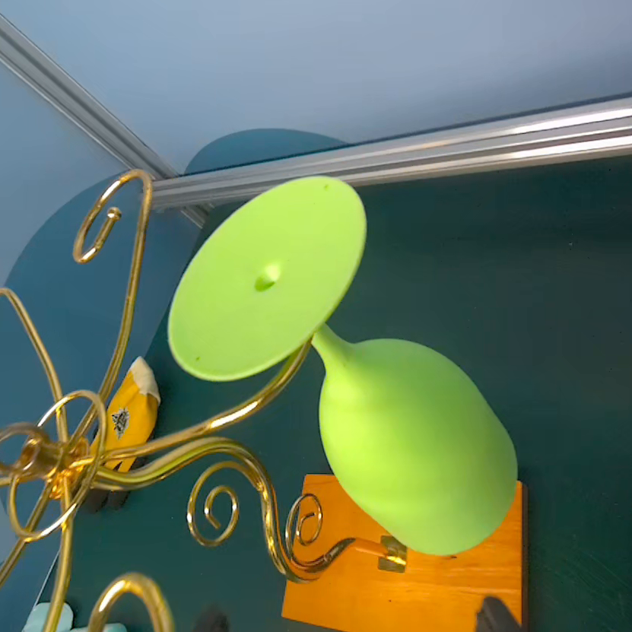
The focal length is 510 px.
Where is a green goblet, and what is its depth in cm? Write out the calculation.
Pixel: (416, 442)
Edge pixels: (228, 217), (440, 554)
Apparent size = sqrt((440 - 228)^2 + (554 - 217)^2) = 398 px
Actual size ≈ 17.3 cm
Distance from the camera = focal length * actual size / apparent size = 510 * 17.3 / 398 = 22.2 cm
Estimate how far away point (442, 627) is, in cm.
38.9
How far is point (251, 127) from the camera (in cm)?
67.6
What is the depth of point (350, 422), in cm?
20.7
